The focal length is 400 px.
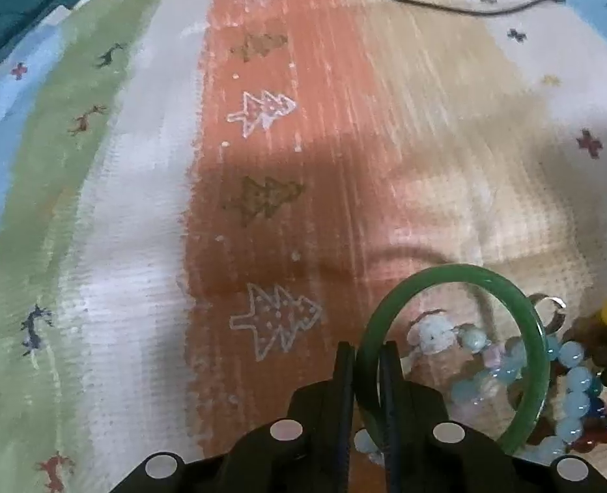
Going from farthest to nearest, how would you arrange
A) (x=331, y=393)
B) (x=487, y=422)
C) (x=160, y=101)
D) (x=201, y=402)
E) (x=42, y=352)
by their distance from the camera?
(x=160, y=101), (x=42, y=352), (x=201, y=402), (x=487, y=422), (x=331, y=393)

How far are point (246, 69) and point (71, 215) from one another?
5.79 inches

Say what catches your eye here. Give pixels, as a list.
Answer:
- green bangle (454,350)
- thin black cable (424,4)

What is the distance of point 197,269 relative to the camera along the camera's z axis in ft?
0.621

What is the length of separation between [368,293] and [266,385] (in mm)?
60

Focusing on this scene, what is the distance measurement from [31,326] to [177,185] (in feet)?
0.399

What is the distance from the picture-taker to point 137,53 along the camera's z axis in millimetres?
287

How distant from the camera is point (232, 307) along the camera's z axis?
0.180 metres

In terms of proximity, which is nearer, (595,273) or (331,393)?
(331,393)

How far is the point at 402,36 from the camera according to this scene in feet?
0.809

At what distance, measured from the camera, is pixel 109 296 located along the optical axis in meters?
0.189

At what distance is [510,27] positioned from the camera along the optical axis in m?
0.240

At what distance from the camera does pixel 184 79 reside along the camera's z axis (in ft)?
0.845

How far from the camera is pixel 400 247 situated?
0.593ft

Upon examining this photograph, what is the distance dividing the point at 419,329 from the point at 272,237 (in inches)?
3.17

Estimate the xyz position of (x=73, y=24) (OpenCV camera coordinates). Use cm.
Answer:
(-26.7, -24.4, 34.4)

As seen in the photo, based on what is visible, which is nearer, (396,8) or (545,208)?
(545,208)

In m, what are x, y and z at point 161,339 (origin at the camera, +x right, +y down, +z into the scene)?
(-0.068, 0.043, 0.177)
